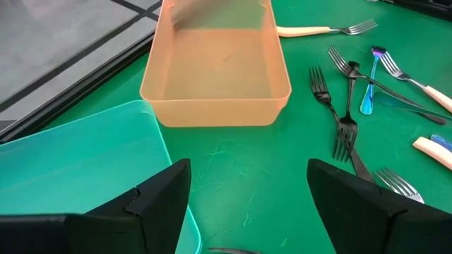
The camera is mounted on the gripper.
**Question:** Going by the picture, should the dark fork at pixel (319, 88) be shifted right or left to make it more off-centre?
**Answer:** right

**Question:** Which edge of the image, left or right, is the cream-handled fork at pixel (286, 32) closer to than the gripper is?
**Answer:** right

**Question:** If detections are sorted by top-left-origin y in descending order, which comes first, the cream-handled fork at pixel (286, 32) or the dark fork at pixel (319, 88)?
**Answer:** the dark fork

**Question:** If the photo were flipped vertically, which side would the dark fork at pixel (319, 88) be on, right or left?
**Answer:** right

